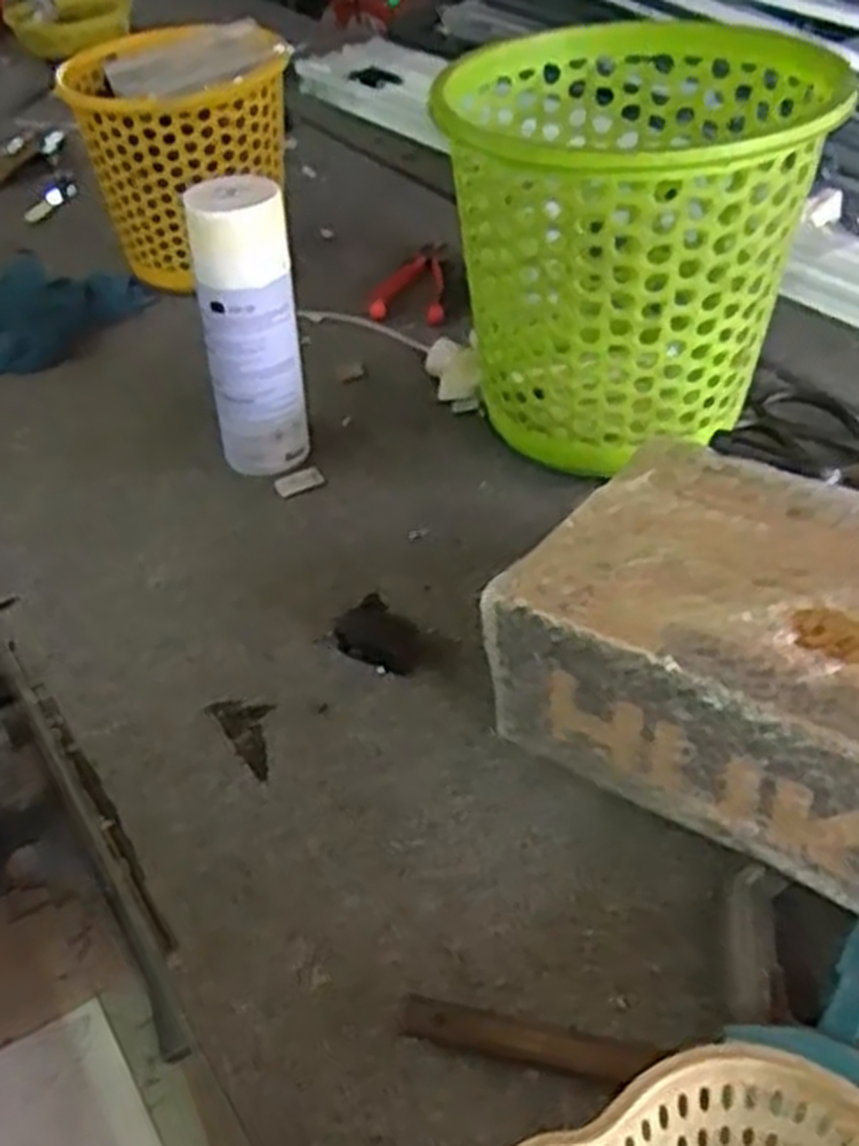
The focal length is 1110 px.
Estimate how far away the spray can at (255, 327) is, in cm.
76.3
